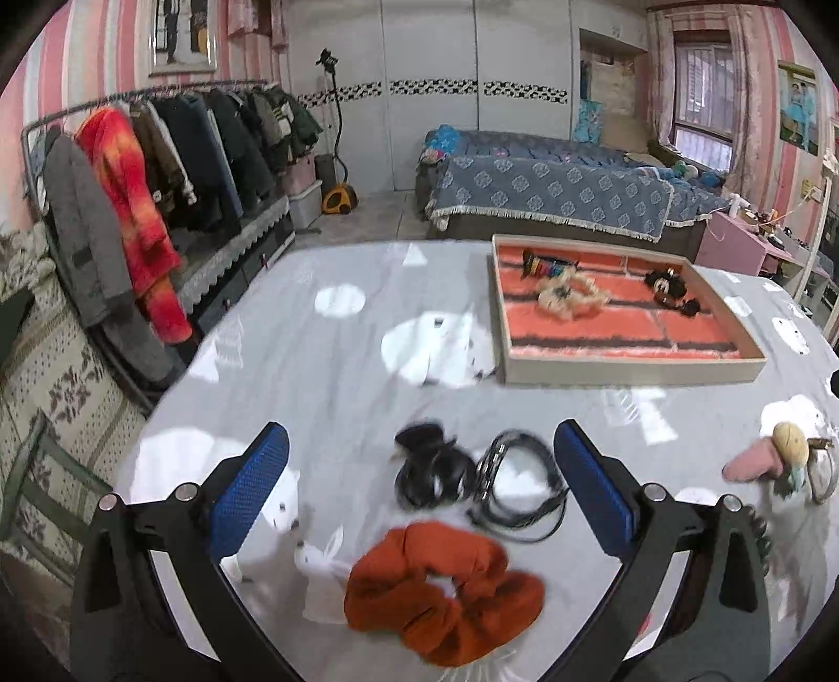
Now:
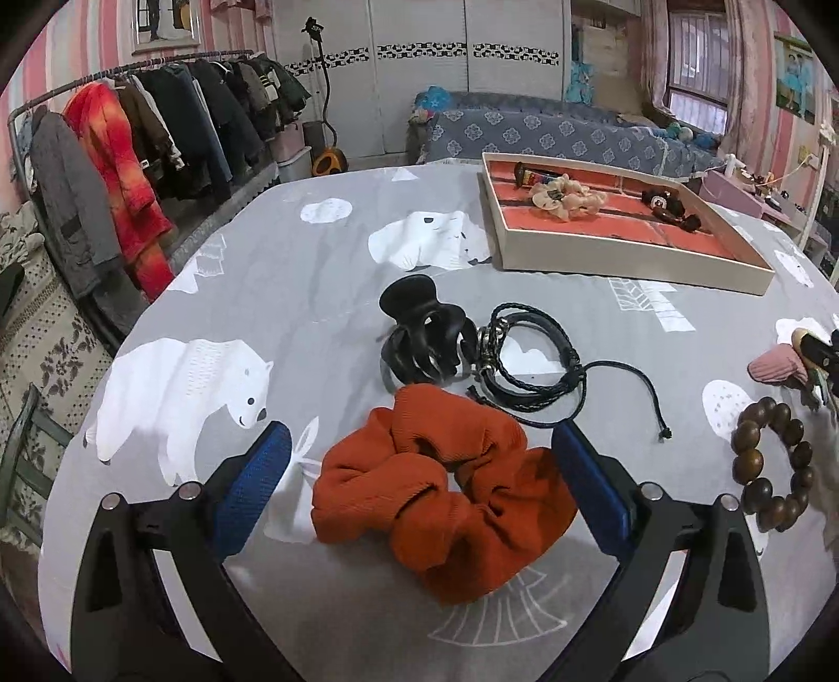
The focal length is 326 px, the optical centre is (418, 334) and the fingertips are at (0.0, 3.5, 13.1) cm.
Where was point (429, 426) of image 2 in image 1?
[434, 555]
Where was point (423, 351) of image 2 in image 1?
[430, 485]
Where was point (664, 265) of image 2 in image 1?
[657, 371]
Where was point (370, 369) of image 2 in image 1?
[385, 490]
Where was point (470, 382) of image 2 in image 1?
[468, 504]
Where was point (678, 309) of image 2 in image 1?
[664, 417]
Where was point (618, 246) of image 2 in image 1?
[614, 364]
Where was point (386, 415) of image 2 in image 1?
[400, 536]
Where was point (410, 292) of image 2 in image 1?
[421, 433]
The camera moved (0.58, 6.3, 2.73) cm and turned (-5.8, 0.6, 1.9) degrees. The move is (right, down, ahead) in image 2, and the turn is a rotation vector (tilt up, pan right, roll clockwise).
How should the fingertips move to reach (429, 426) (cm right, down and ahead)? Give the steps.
Same point in image 1: (434, 555)
Lens distortion: too large to triangulate
Estimated depth ≈ 11.8 cm
Right of the camera ≈ 0.4 cm
Down from the camera ≈ 3.5 cm
From the fingertips = (right, down, depth) - fingertips = (0.4, 3.5, 11.8) - (0.0, 3.5, 13.1) = (0.4, 0.0, -1.3) cm
Between the fingers? yes
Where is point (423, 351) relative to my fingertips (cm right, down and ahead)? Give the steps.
Same point in image 1: (430, 485)
Lens distortion: too large to triangulate
Estimated depth ≈ 15.2 cm
Right of the camera = (x - centre x) · depth / focal length = (423 - 418) · 15.2 / 326 = 0.2 cm
Down from the camera = (y - centre y) · depth / focal length = (351 - 334) · 15.2 / 326 = 0.8 cm
From the fingertips = (right, down, depth) - fingertips = (0.2, 0.8, 15.2) - (0.0, 3.5, 13.1) = (0.2, -2.7, 2.1) cm
Between the fingers? no
